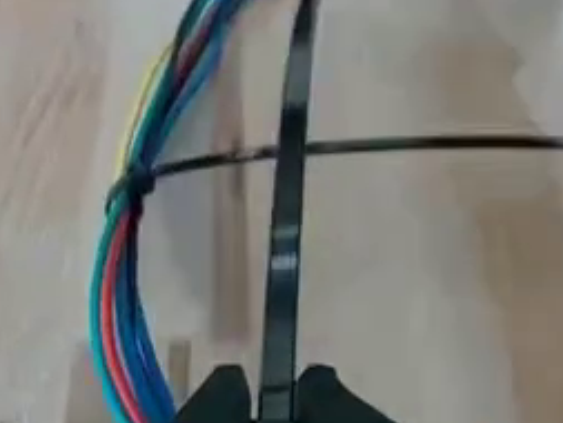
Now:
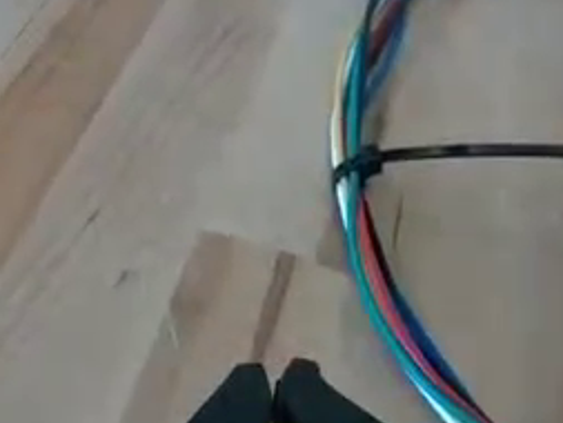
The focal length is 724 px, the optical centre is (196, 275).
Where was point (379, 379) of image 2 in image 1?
out of view
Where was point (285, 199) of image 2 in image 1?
[160, 275]
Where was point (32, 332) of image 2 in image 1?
out of view
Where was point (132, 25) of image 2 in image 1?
out of view
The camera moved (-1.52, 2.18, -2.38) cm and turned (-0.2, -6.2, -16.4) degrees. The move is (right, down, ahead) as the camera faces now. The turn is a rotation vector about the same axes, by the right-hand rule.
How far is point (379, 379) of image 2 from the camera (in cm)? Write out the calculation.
Match in image 1: out of view, so can't triangulate
Depth by eye ≈ 18.0 cm
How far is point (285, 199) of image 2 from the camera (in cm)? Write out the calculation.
Match in image 1: (160, 275)
Lens distortion: small
With the camera's turn undone = (160, 275) rotated by (0.2, 6.2, 16.4) degrees = (239, 273)
Parallax in y = 273 − 199 = 74 px
Pixels from centre = 273 − 275 = -2 px
Depth = (focal length × move down − pixels from centre × move ahead) / parallax = (724 × 2.18 − (-2) × (-2.38)) / 74 = (1578.32 − 4.76) / 74 = 1573.56 / 74 = 21.3 cm
